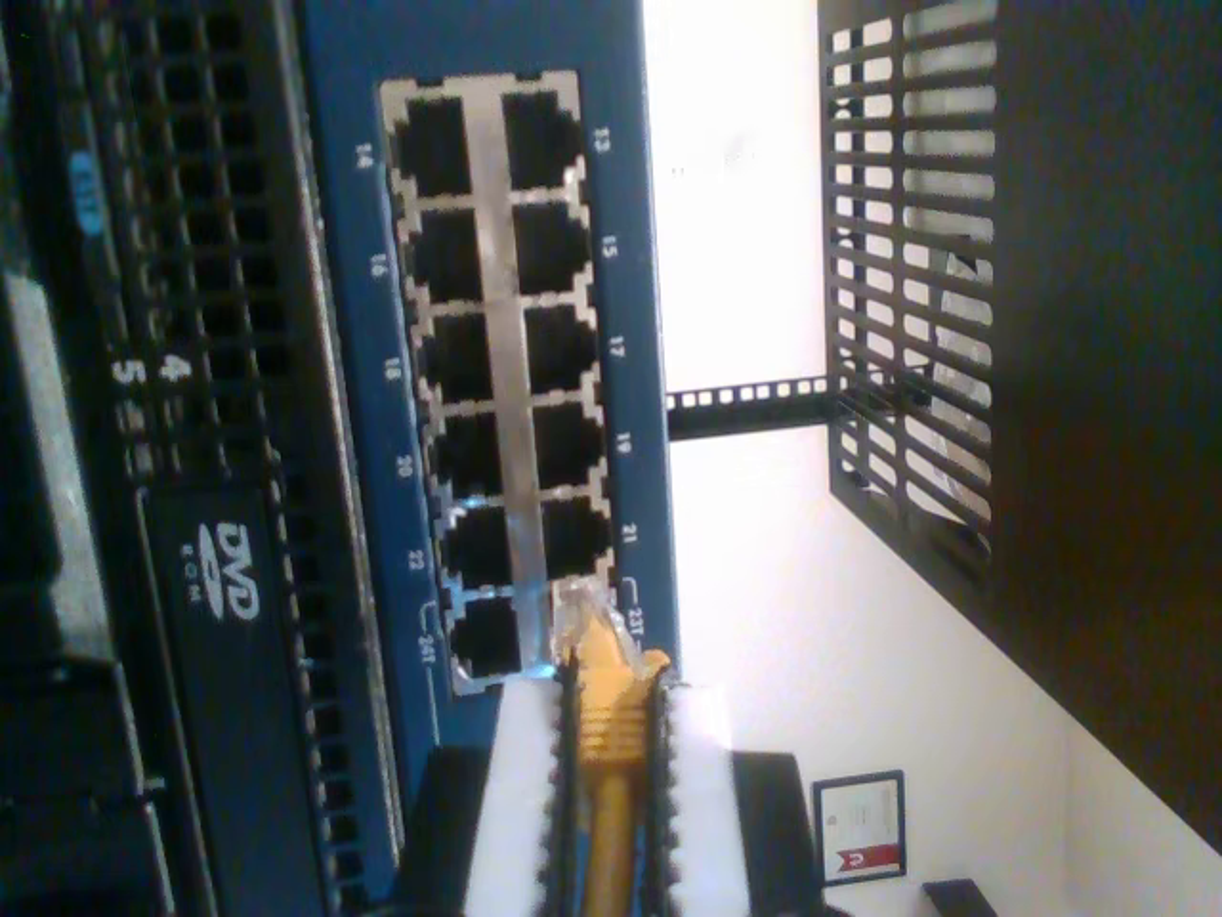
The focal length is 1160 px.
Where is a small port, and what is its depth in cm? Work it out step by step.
Pixel: (554, 243)
Edge pixels: (549, 205), (555, 291)
Size in pixels = √((555 − 549)² + (291 − 205)²) = 86 px
True size ≈ 1.2 cm
Depth = focal length × true size / size in pixels = 1160 × 1.2 / 86 = 16.2 cm
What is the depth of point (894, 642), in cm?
287.1
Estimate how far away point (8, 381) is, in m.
0.138
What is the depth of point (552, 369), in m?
0.164
